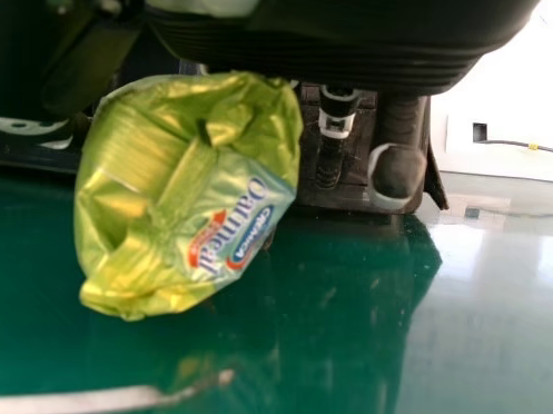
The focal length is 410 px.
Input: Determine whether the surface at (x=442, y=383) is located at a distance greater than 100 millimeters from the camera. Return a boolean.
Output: False
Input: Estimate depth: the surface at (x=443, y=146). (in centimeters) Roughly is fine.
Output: Close to 61 centimeters.
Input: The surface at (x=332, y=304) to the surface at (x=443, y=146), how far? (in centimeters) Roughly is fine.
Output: Somewhere around 56 centimeters.
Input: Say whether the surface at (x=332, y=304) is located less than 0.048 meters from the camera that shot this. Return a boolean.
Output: False
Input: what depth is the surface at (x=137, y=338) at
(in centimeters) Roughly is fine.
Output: Maybe 9 centimeters.
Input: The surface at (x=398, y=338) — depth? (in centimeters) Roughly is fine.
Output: It's about 10 centimeters away.
